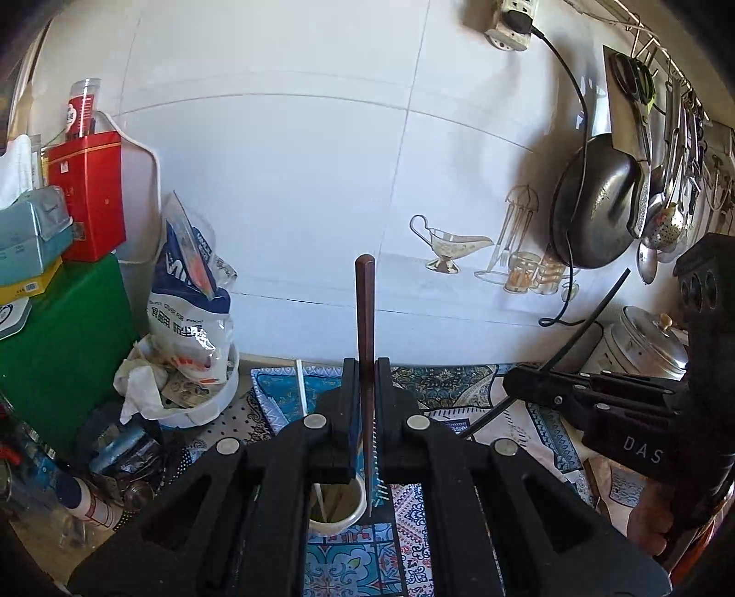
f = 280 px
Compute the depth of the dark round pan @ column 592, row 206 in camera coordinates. approximately 281 mm
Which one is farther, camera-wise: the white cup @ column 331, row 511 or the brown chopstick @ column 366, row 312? the white cup
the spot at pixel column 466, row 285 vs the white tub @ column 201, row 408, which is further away the spot at pixel column 466, row 285
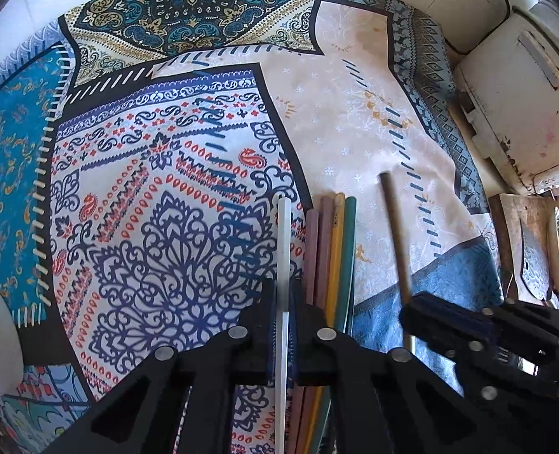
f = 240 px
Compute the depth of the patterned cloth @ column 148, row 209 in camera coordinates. approximately 120 mm
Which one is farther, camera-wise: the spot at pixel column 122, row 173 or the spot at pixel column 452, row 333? the spot at pixel column 122, row 173
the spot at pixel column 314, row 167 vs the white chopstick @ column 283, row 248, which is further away the spot at pixel column 314, row 167
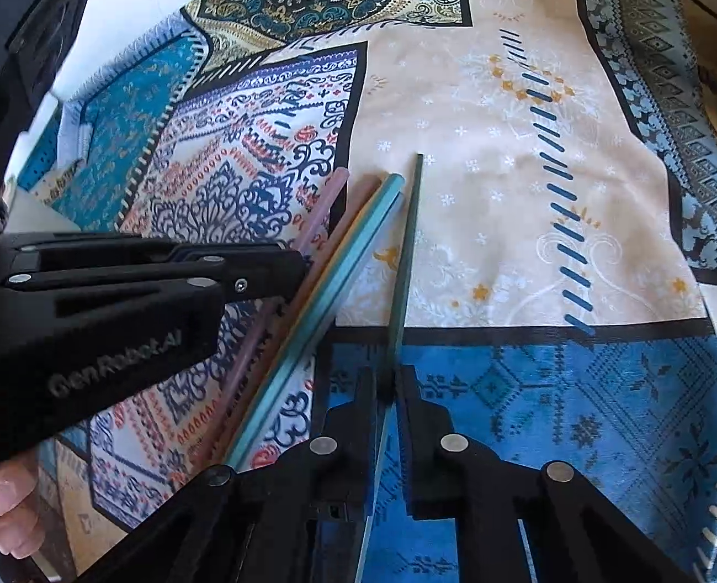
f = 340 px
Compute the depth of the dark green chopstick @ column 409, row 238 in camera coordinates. approximately 140 mm
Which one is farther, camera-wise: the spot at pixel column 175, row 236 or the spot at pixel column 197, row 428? the spot at pixel column 175, row 236
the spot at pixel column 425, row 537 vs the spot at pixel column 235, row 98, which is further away the spot at pixel column 235, row 98
